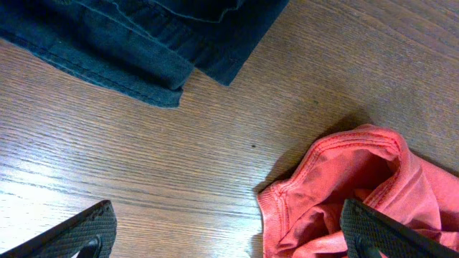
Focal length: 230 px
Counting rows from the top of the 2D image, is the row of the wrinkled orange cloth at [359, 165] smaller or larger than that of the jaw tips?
smaller
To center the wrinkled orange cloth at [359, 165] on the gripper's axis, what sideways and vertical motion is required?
right 0.098m / down 0.029m
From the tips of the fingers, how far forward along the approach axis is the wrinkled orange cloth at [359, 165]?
approx. 0.074m
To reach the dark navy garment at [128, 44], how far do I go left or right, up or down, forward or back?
left 0.043m / up 0.061m / forward 0.035m
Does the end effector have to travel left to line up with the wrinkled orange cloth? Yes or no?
no
